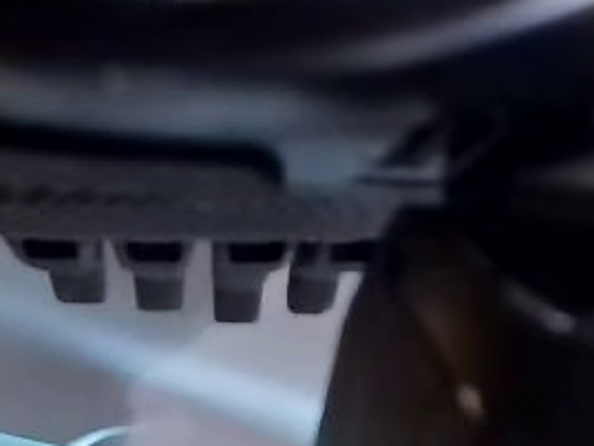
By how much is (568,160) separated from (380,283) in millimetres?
18

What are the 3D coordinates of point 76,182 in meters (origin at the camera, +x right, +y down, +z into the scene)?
(-0.021, -0.004, 0.062)

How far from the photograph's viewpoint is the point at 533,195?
0.204ft

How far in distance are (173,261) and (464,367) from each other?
5.8 centimetres

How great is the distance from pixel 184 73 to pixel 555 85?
2.9 cm

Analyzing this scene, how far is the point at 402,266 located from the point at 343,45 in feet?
0.07

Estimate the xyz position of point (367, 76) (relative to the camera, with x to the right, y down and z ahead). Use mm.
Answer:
(5, -11, 55)

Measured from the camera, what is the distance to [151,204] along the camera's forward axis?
6.7cm

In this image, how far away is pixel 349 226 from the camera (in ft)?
0.24

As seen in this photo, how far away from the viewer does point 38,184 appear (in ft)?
0.21

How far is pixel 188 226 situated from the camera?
7.2cm

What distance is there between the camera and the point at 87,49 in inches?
2.05

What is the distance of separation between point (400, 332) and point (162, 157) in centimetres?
2.6

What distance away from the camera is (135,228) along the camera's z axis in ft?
0.24

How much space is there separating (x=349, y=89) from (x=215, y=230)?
0.03 metres

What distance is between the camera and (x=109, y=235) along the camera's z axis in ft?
0.25

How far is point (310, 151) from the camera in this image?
59mm

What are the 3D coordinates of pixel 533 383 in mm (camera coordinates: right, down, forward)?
(18, 12, 51)
